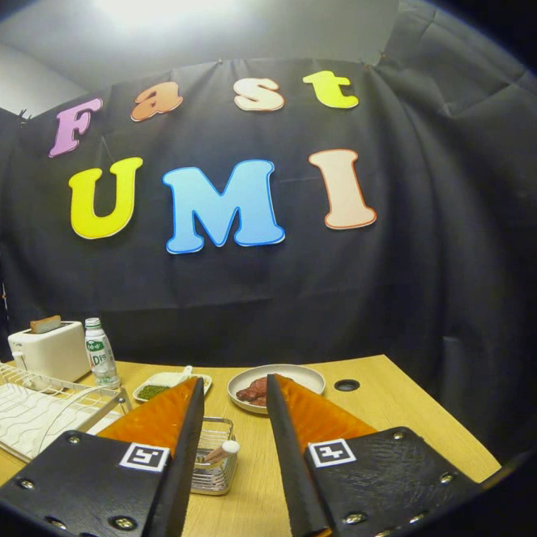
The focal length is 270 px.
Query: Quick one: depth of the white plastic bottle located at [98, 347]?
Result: 514 millimetres
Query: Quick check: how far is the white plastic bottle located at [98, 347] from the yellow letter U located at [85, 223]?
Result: 517 millimetres
